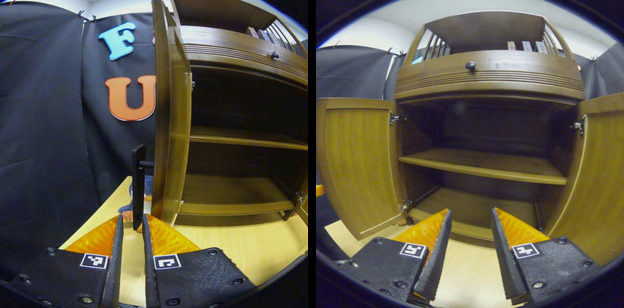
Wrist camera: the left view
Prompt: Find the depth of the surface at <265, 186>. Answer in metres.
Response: 0.569 m

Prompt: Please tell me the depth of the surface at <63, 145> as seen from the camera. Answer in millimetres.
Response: 662 mm

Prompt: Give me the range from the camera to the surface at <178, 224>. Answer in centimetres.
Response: 48.3 cm

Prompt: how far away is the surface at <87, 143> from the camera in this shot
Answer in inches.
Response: 32.4 in

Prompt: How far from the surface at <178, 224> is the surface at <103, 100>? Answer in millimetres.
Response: 766 mm

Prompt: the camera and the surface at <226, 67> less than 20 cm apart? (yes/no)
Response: no

